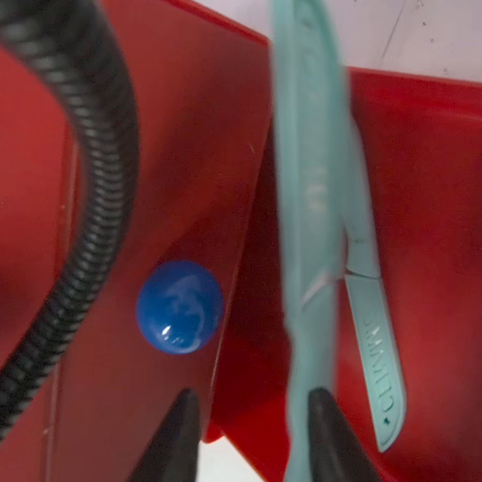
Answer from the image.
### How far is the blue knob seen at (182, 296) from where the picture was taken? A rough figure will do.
roughly 0.11 m

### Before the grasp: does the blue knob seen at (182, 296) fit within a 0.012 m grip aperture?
no

